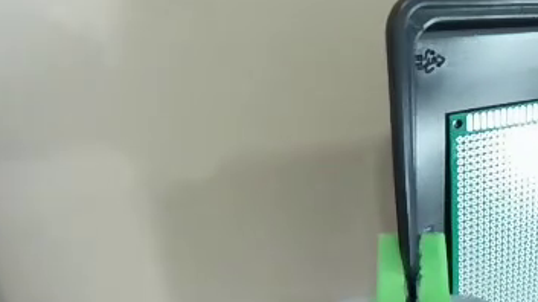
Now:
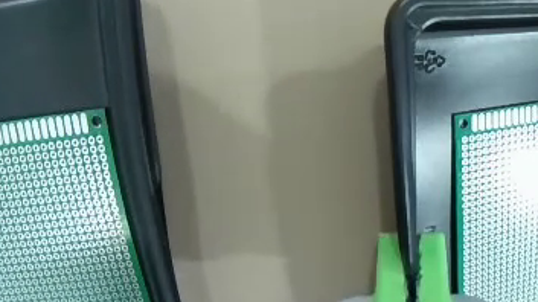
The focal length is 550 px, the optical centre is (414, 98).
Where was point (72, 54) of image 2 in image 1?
out of view
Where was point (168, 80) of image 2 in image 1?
out of view
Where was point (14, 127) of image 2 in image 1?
out of view
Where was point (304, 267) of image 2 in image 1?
out of view
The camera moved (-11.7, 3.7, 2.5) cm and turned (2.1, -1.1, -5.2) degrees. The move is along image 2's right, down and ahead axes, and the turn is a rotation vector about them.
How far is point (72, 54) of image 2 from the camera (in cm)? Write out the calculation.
Same point in image 1: out of view, so can't triangulate
Estimated depth ≈ 12.7 cm
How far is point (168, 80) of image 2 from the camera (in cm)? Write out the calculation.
Same point in image 1: out of view, so can't triangulate
Estimated depth ≈ 14.2 cm
